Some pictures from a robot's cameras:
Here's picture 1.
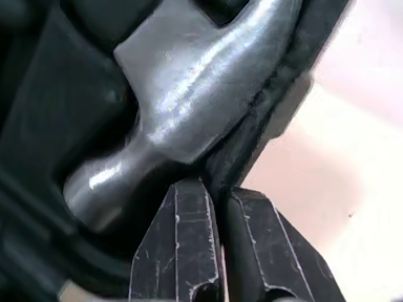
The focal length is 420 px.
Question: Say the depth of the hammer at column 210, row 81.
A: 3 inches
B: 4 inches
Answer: B

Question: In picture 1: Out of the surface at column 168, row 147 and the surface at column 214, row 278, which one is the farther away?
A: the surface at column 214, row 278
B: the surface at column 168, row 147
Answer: B

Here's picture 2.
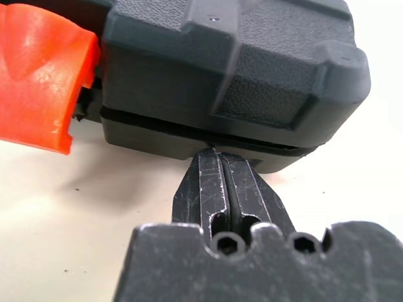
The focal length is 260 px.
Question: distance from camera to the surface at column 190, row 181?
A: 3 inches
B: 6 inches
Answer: A

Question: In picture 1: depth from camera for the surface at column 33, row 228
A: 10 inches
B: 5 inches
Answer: B

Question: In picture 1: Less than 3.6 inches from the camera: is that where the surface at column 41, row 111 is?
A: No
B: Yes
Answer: A

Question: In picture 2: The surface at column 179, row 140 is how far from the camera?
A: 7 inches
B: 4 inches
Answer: B

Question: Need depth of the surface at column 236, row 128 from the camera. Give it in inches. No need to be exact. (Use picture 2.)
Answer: 3 inches

